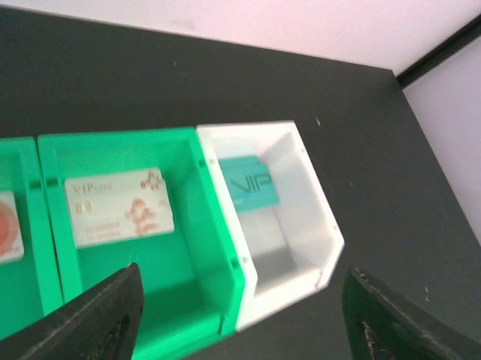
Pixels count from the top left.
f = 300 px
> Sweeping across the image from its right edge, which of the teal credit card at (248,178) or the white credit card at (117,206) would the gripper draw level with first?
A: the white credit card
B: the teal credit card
B
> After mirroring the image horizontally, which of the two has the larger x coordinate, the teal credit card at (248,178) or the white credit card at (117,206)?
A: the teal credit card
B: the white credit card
B
